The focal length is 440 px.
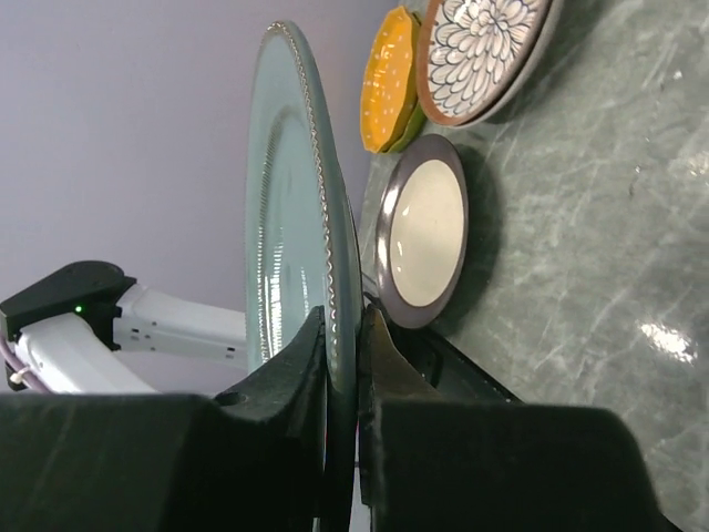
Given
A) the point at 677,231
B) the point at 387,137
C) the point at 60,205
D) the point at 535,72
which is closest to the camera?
the point at 677,231

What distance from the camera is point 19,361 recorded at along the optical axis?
39.5 cm

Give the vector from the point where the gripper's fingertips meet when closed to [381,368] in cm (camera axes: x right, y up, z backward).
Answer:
(0.9, -0.3, 5.9)

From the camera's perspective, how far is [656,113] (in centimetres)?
27.7

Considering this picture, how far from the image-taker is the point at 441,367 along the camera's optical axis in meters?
0.48

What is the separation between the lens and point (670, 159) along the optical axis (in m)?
0.27

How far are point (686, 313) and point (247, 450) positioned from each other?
28.5 centimetres

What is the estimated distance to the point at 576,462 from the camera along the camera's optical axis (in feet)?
0.10

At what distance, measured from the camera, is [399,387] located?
0.08 metres

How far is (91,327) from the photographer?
1.467 ft

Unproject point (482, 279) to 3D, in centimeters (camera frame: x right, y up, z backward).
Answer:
(11.8, -1.6, -43.0)

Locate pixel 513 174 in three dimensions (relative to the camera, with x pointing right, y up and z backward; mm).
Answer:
(139, 82, -400)

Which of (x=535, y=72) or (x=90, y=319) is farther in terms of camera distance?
(x=90, y=319)

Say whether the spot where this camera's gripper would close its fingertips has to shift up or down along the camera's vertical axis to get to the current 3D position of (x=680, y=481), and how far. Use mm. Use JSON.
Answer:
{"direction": "down", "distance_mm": 105}

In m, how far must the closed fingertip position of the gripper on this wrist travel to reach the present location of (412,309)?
0.36

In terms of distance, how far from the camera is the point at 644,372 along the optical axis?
0.27 metres

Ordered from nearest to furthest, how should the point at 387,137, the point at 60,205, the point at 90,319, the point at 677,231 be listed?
the point at 677,231 < the point at 90,319 < the point at 387,137 < the point at 60,205

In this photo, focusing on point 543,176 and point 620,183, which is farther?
point 543,176

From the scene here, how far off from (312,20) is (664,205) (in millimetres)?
630

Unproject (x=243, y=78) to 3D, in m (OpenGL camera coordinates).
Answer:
(-0.192, 0.298, -0.696)

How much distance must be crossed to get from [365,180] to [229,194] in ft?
0.79

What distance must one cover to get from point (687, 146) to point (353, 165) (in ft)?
1.91

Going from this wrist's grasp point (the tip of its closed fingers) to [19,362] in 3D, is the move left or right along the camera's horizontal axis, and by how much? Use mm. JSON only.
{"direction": "left", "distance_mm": 309}

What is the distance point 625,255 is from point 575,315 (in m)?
0.06

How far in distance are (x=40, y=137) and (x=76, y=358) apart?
0.42m

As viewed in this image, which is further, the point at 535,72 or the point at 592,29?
the point at 535,72

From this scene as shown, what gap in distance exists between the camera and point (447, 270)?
46.8 cm
